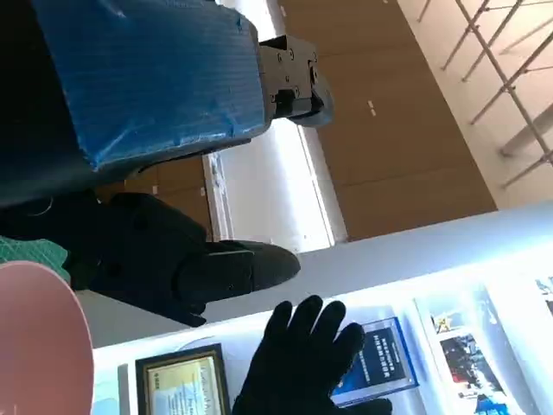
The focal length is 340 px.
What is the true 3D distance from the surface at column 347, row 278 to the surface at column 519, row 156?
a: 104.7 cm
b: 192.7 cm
b
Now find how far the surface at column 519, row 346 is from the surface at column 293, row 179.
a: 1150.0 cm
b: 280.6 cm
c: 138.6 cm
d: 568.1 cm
c
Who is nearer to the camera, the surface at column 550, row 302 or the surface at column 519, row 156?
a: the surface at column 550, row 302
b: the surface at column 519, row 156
a
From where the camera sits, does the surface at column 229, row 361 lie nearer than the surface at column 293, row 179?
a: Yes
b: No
a
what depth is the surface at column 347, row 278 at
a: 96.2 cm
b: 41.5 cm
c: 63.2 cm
a
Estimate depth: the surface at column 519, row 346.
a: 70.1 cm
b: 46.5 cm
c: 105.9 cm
c
